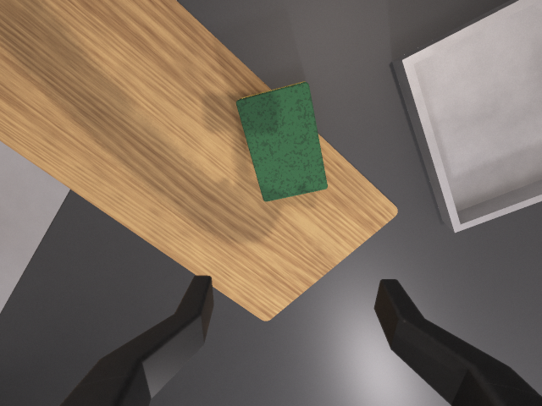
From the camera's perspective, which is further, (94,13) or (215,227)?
(215,227)

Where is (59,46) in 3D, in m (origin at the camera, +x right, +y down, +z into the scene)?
(-0.199, -0.148, 0.279)

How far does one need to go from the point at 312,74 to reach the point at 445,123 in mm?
139

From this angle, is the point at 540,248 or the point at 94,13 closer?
the point at 94,13

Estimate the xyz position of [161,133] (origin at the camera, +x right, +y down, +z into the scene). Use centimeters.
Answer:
(-11.4, -7.3, 30.8)

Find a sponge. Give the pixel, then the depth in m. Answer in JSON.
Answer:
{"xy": [284, 141], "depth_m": 0.281}

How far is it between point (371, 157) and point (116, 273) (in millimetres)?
346

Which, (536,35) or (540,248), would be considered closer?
(536,35)

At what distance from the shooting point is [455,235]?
1.126 ft

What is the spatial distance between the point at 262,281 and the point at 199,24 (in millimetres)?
291

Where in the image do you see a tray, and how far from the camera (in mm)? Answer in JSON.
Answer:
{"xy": [479, 112], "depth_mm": 285}

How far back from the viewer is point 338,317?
1.317 ft

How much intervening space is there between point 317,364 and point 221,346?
14.5 centimetres

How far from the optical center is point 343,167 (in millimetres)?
315

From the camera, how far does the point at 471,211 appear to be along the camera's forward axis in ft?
1.04

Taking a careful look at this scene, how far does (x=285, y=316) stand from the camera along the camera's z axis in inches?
15.94

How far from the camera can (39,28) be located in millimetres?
274

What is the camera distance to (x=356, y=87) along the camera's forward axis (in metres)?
0.28

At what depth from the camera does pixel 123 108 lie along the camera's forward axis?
0.30 m
